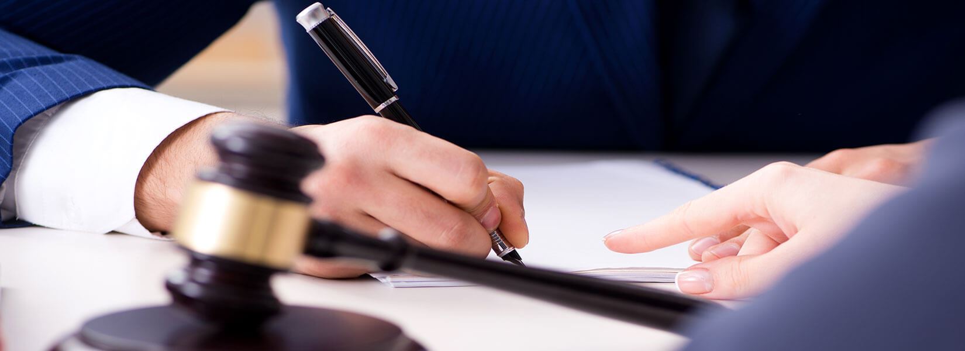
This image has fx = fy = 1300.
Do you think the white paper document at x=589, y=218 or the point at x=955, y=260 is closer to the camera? The point at x=955, y=260
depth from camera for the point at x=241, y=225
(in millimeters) 393 mm
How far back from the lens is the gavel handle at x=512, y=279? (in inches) 16.1 in
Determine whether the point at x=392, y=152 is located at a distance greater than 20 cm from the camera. Yes
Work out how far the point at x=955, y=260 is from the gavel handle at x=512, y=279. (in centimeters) 13.2 cm
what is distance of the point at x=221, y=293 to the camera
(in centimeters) 40.0 cm
